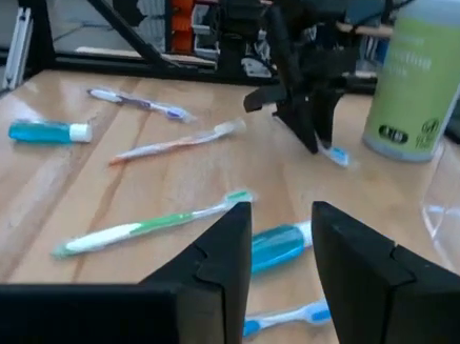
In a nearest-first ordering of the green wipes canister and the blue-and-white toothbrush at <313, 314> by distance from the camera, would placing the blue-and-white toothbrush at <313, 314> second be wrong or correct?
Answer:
Wrong.
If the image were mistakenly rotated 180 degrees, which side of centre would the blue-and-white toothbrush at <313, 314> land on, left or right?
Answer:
Left.
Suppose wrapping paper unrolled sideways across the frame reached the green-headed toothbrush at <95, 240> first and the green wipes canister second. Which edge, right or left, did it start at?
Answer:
Left.
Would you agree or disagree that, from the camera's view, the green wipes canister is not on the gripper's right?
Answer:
Disagree.
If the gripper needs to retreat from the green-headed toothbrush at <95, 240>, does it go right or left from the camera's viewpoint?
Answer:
Right.
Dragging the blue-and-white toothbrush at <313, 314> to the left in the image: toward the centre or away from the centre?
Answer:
Toward the centre.
